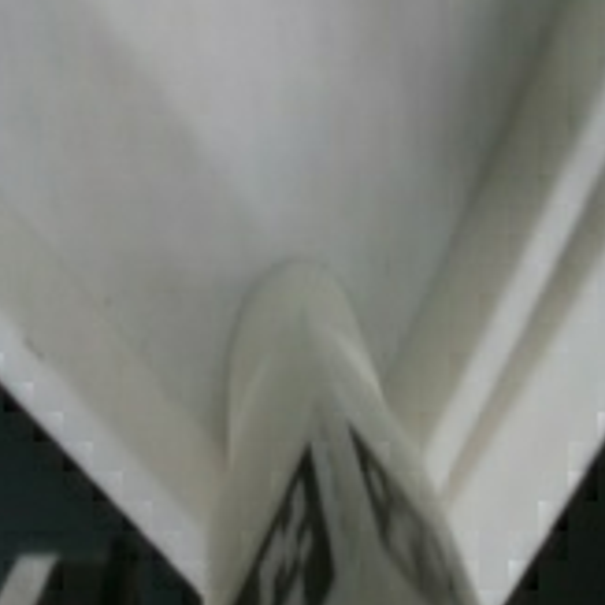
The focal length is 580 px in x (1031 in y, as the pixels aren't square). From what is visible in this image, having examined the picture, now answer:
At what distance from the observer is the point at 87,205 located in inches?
5.09

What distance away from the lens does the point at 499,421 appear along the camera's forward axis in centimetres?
12.4

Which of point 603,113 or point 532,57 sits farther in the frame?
point 532,57

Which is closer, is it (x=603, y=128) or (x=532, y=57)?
(x=603, y=128)

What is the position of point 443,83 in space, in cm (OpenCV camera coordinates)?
(3.3, -2.9, 13.7)

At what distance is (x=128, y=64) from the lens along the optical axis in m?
0.12

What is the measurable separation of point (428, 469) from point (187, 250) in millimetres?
60

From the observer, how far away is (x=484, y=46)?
5.38 inches

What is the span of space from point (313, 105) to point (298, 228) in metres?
0.02

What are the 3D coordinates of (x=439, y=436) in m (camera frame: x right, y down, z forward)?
(0.029, 0.016, 0.125)

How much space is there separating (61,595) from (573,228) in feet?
0.34

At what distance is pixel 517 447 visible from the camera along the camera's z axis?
0.12 m

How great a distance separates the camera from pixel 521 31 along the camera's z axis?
138 mm

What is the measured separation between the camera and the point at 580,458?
0.416 ft

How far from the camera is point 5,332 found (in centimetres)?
11.1

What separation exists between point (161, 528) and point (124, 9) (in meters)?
0.06

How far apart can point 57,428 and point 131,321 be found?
0.080 feet

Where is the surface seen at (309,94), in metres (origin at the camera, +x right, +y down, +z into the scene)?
(0.002, -0.027, 0.132)

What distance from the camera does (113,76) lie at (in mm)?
125
